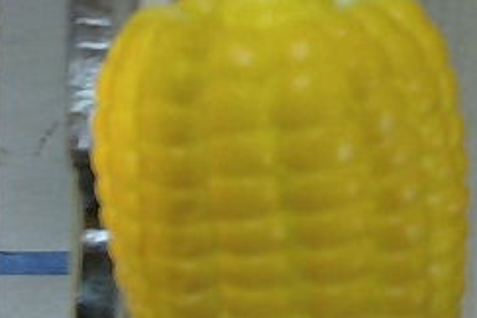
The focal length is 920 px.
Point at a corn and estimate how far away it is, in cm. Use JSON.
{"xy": [279, 150], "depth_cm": 11.0}
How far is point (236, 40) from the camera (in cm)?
11.2
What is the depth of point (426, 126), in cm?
11.8
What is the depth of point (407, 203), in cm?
11.6
